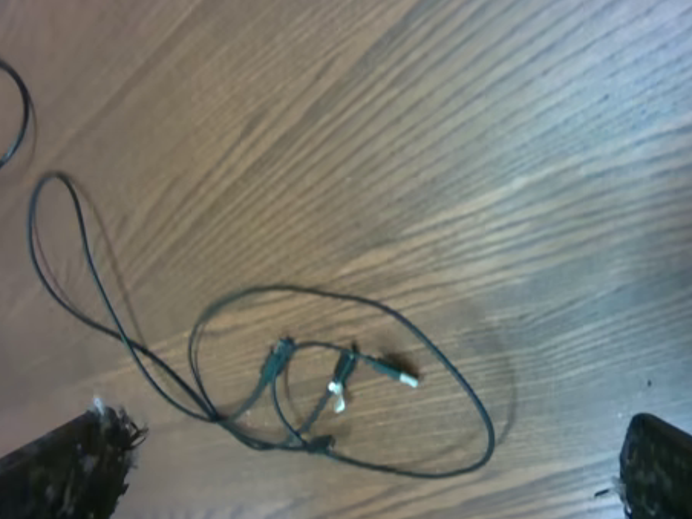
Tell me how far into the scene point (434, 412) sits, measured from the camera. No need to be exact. 33 cm
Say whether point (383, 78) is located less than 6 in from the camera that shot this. no
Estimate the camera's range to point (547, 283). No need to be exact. 27 cm
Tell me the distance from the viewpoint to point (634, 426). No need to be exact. 9 cm
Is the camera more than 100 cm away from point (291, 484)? no
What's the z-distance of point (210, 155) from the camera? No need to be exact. 39 cm
